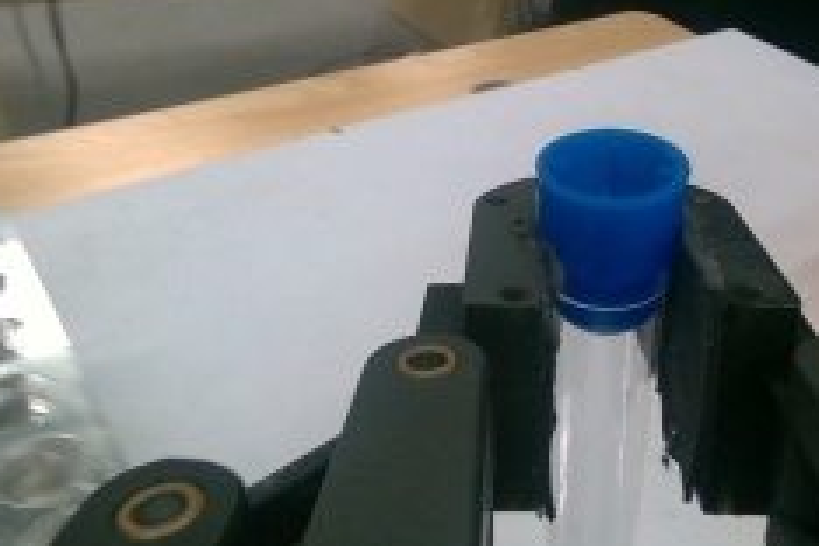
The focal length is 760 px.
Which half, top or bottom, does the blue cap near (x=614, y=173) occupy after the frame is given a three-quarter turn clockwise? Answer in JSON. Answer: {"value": "top"}
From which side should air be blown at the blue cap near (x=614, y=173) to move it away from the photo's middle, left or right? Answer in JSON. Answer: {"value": "left"}
